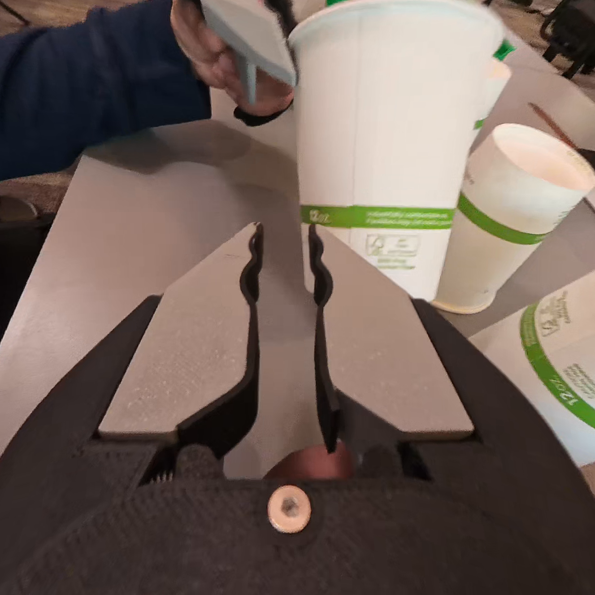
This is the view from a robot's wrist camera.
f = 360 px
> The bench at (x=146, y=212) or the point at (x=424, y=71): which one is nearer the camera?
The point at (x=424, y=71).
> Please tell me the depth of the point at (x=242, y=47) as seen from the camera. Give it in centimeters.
14.8 centimeters.
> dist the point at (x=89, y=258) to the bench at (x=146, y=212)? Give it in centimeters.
5.3 centimeters.
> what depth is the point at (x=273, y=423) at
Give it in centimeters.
20.0 centimeters.
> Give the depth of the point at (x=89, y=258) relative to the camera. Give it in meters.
0.224 meters.
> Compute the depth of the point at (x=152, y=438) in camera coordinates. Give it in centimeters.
6.5 centimeters.
